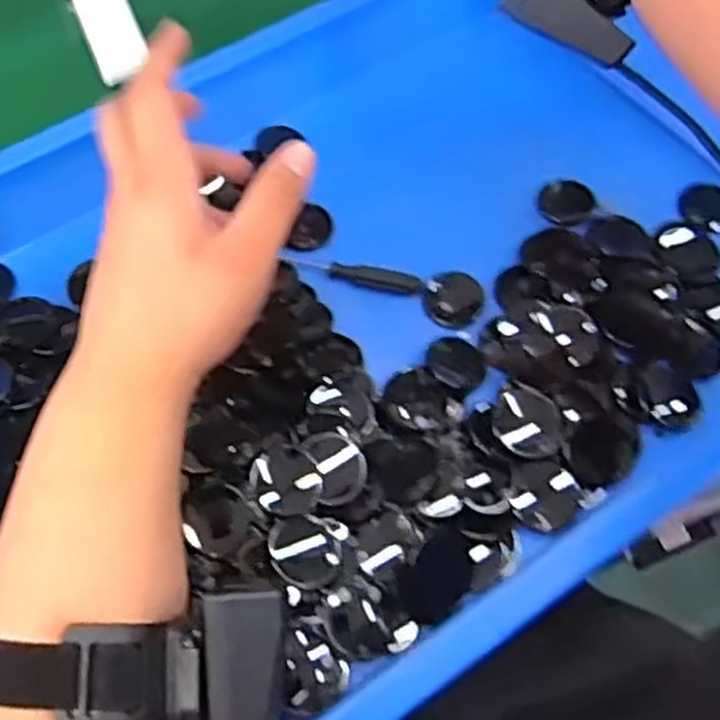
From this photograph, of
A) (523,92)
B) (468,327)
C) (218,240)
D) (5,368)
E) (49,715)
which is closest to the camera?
(49,715)

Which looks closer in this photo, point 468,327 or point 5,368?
point 5,368

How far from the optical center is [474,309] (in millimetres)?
543

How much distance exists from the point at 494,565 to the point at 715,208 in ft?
0.964

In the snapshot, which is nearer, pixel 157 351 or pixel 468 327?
pixel 157 351

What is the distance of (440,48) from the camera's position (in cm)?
58.8

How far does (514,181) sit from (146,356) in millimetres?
401

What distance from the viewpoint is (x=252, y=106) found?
58.3 centimetres

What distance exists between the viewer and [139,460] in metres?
0.318

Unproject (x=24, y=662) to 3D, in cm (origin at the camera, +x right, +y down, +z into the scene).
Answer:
(-12.2, 10.7, 29.9)

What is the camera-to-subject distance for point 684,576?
4.091 ft

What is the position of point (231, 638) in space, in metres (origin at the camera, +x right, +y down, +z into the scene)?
(-0.050, 0.102, 0.320)

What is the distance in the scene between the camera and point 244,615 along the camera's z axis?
1.056 ft

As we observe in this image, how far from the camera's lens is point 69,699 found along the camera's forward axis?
0.959 ft

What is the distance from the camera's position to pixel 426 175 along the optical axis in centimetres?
64.4

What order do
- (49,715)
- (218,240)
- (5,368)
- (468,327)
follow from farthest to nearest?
1. (468,327)
2. (5,368)
3. (218,240)
4. (49,715)

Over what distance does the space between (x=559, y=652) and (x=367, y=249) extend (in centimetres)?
31.9

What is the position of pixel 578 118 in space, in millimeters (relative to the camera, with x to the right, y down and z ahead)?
(157, -179, 596)

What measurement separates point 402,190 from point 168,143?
1.092 feet

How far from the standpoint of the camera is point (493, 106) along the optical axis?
61.0cm

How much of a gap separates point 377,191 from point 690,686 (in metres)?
0.397

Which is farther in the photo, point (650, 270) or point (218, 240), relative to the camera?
point (650, 270)

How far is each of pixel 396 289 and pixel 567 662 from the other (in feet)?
0.913
